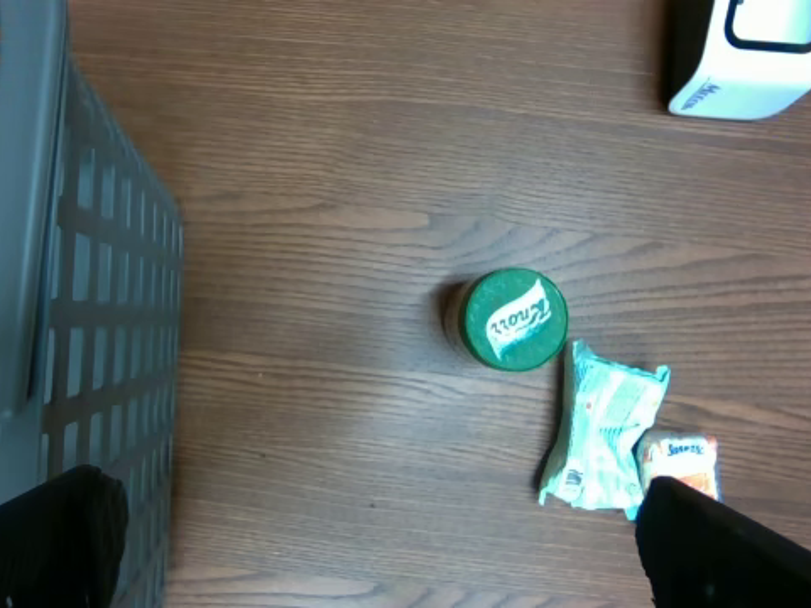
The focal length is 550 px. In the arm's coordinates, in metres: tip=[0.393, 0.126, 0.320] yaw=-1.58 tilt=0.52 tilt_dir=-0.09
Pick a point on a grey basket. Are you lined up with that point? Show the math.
Grey basket: pixel (7, 227)
Spot straight below the gripper: (354, 376)
Gap right in the image ~ -0.098 m
Gap up in the image ~ 0.057 m
Image right, in the arm's axes = (cos(yaw), sin(yaw)) = (cos(-1.58), sin(-1.58)) = (-0.009, -1.000)
Image up, in the arm's axes = (-sin(yaw), cos(yaw)) = (1.000, -0.009)
Move = gap right * image right + gap up * image up = -0.098 * (-0.009, -1.000) + 0.057 * (1.000, -0.009) = (0.058, 0.097) m
Goal = tip + move = (0.393, 0.126) + (0.058, 0.097) = (0.451, 0.223) m
Length of the move = sqrt(0.058**2 + 0.097**2) = 0.113 m
Lined up (within 0.02 m)? 0.113 >= 0.02, so no
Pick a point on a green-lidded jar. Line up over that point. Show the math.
Green-lidded jar: pixel (506, 314)
Spot straight below the gripper: (354, 376)
Gap right in the image ~ 0.091 m
Gap up in the image ~ 0.044 m
Image right, in the arm's axes = (cos(yaw), sin(yaw)) = (cos(-1.58), sin(-1.58)) = (-0.009, -1.000)
Image up, in the arm's axes = (-sin(yaw), cos(yaw)) = (1.000, -0.009)
Move = gap right * image right + gap up * image up = 0.091 * (-0.009, -1.000) + 0.044 * (1.000, -0.009) = (0.043, -0.091) m
Goal = tip + move = (0.393, 0.126) + (0.043, -0.091) = (0.436, 0.035) m
Length of the move = sqrt(0.043**2 + (-0.091)**2) = 0.101 m
Already lined up (within 0.02 m)? 0.101 >= 0.02, so no
